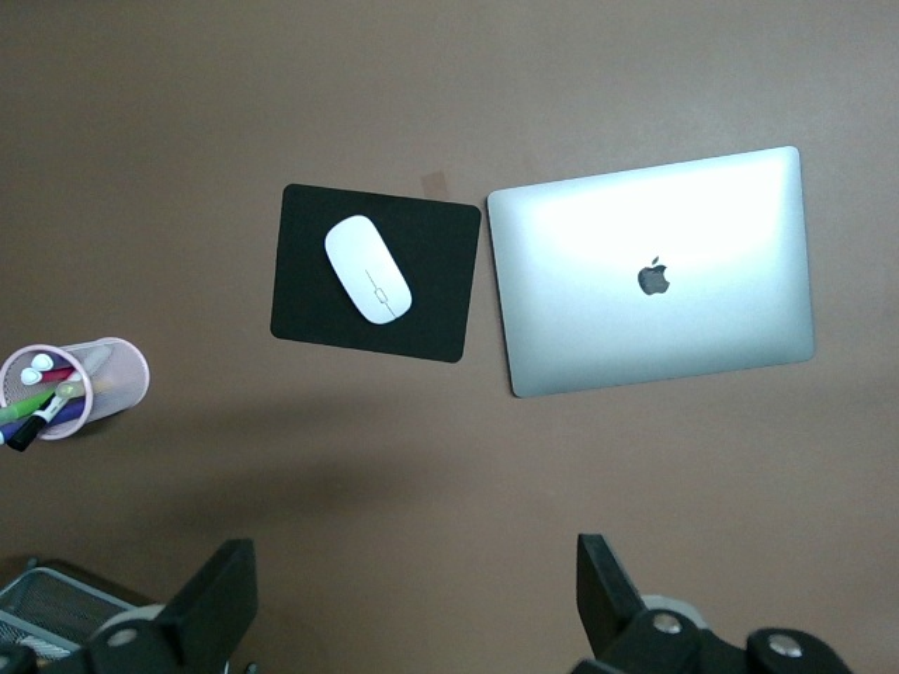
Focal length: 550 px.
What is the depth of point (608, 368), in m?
0.55
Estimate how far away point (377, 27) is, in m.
0.54
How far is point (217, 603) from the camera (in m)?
0.12
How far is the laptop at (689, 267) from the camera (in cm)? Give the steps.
Real size ≈ 30.1 cm
Opposite edges: (500, 293), (805, 252)
Size in pixels = √((805 − 500)² + (293 − 252)²) = 308 px
Depth = focal length × real size / size in pixels = 550 × 30.1 / 308 = 53.8 cm
